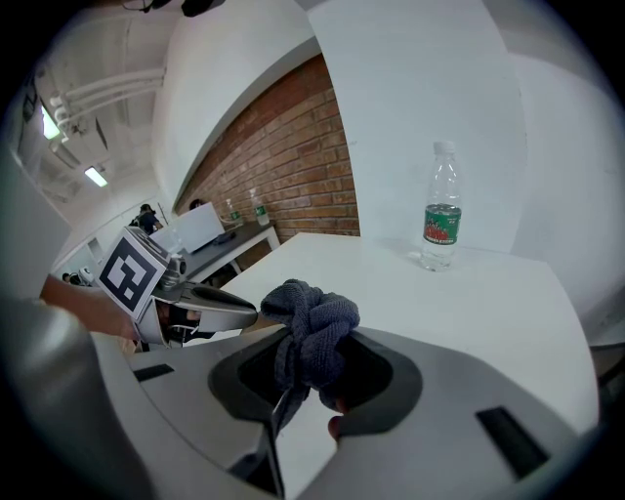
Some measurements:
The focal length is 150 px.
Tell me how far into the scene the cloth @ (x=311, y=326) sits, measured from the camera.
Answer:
3.6 inches
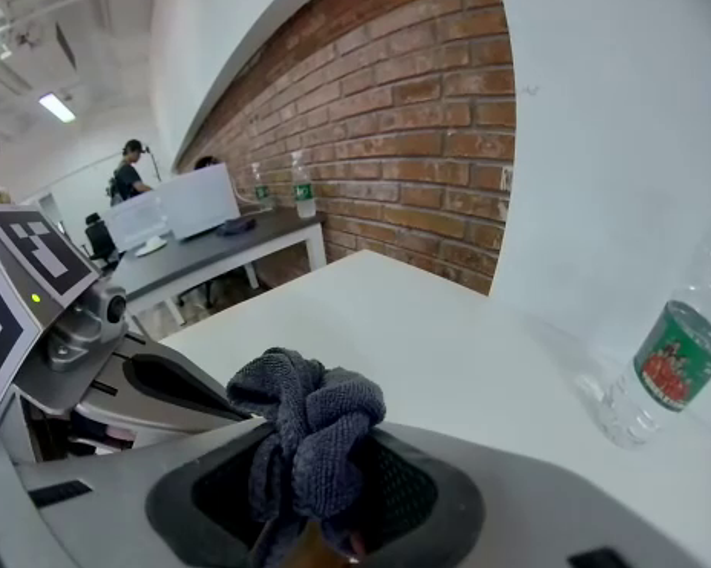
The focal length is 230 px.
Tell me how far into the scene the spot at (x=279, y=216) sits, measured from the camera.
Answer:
34.7 inches
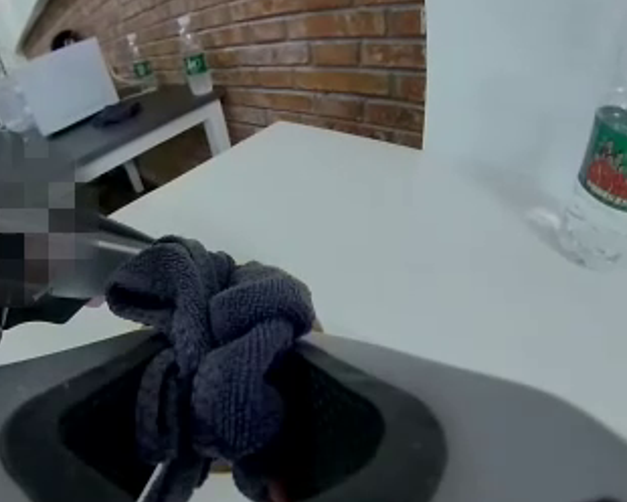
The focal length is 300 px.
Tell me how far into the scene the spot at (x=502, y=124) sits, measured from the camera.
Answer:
12.2 inches
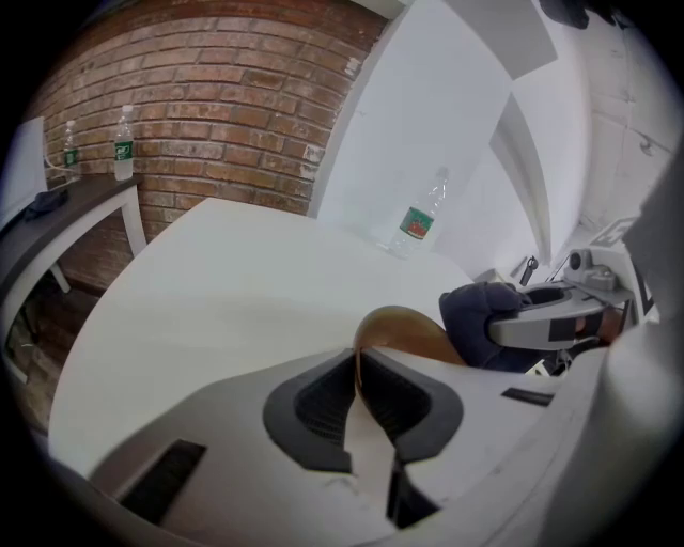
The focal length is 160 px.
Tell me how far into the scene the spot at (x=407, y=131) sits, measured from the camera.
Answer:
11.4 inches
